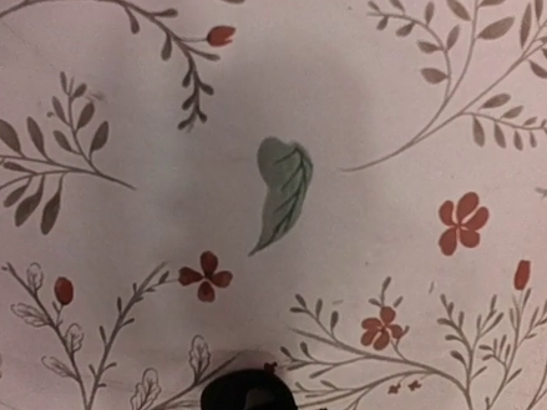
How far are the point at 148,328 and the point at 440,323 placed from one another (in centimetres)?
8.0

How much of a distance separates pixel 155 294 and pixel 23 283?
3.7 centimetres

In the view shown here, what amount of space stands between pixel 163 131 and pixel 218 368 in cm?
6.4

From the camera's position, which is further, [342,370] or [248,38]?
[342,370]

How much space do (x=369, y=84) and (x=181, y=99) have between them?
44mm

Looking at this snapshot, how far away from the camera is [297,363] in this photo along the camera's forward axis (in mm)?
110

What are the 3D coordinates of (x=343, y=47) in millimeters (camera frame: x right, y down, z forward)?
(16, -36, 93)

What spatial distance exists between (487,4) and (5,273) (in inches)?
5.76

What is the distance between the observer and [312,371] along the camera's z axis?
11.2 cm

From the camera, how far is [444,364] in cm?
11.5

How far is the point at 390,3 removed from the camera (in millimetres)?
92

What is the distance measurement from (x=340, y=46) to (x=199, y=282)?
2.59 inches

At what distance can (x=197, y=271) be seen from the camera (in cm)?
10.2

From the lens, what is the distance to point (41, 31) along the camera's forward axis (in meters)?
0.086

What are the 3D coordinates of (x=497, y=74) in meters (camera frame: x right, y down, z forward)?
(0.059, -0.034, 0.097)

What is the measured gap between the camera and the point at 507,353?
117mm

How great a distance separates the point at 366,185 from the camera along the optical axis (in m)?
0.101

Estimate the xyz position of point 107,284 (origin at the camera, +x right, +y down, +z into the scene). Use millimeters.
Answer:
(-42, 20, 101)

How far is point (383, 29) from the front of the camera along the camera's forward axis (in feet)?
0.305
